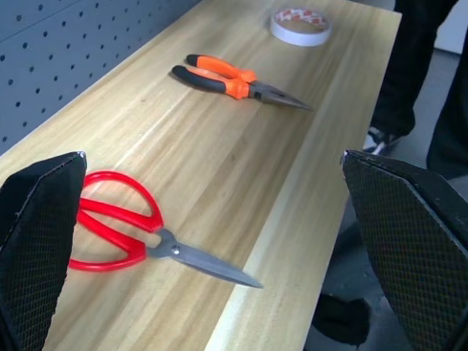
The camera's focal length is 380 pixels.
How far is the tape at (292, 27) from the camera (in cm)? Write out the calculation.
Real span ≈ 8.4 cm
Edges: (270, 27), (330, 27)
Span in pixels = 330 − 270 = 60 px
Depth = focal length × real span ÷ span in pixels = 380 × 8.4 ÷ 60 = 53.2 cm
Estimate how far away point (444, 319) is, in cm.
6.4
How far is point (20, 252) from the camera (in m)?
0.066
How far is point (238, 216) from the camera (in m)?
0.302
